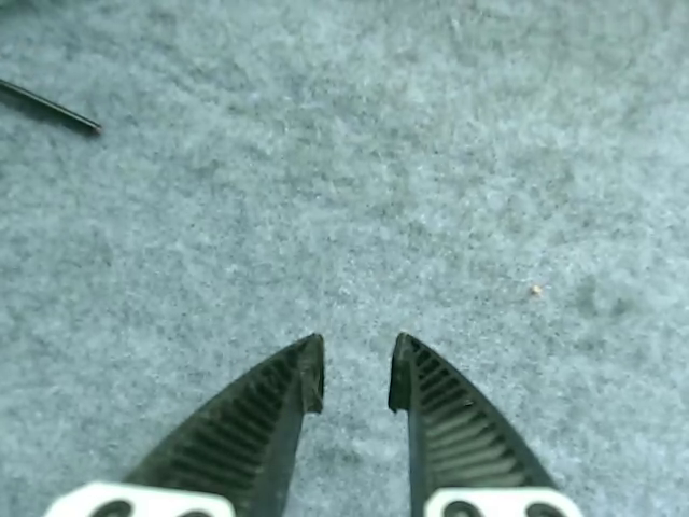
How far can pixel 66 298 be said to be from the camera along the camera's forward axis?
0.480ft

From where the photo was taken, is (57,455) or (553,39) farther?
(553,39)

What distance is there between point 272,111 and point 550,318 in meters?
0.111

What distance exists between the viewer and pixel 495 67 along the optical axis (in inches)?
6.42

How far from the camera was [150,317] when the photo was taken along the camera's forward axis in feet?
0.485

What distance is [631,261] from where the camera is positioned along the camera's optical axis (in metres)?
0.163

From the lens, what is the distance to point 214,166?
0.499 feet

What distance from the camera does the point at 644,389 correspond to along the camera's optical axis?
6.23 inches

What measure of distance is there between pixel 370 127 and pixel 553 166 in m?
0.063

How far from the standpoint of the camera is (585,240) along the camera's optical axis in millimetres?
162

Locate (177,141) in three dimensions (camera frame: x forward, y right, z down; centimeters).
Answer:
(15.2, -5.6, -3.7)

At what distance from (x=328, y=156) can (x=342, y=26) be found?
43 mm

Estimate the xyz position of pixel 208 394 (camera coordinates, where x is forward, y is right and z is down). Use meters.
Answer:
(0.148, -0.045, 0.041)

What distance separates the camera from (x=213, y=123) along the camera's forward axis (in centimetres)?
15.3

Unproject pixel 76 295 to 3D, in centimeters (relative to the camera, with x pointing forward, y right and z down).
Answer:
(14.6, -8.4, 1.1)

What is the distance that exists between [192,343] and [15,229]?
63mm

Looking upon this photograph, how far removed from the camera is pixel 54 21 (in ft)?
0.492

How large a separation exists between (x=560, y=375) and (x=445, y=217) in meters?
0.063

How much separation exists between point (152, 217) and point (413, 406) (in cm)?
9.8
